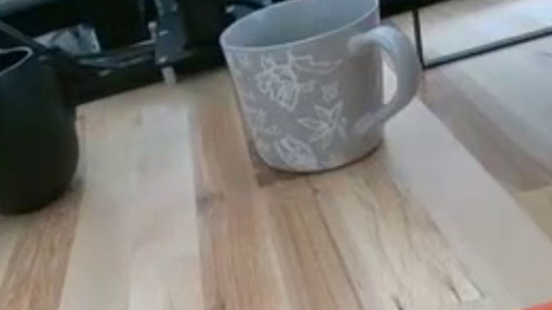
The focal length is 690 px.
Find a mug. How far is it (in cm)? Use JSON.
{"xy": [306, 45], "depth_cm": 40.9}
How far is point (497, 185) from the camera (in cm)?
39.5
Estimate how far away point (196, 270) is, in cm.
40.8
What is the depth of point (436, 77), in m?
0.545
